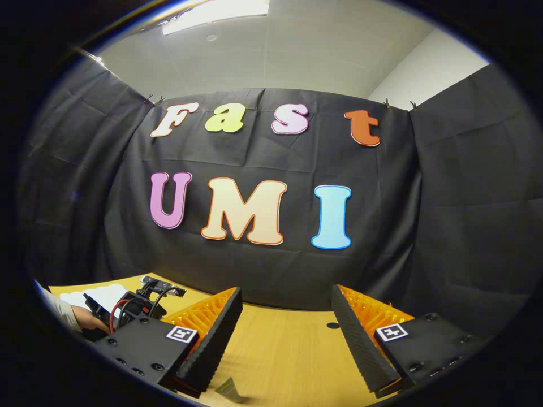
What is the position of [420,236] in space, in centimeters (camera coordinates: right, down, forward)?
(73.6, 18.5, 65.9)

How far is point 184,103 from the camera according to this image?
1.047 meters

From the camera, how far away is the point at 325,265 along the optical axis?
2.355 ft

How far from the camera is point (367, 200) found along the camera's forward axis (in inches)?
29.65

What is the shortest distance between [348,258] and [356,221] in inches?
7.53

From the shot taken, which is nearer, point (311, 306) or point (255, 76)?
point (311, 306)

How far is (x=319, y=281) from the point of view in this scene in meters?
0.713

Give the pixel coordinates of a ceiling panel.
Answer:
(215, 12)

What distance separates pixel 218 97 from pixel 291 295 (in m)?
1.413

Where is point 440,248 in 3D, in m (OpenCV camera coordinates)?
(0.729, 0.220, 0.503)

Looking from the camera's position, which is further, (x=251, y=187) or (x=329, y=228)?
(x=251, y=187)

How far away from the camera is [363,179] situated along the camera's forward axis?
0.774 meters

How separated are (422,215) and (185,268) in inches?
49.47

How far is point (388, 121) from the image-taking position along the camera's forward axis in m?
0.823

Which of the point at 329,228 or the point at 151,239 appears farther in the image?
the point at 151,239

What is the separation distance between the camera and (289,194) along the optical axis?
0.799m

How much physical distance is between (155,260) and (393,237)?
1.289 metres

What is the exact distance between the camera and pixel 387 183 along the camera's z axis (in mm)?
751
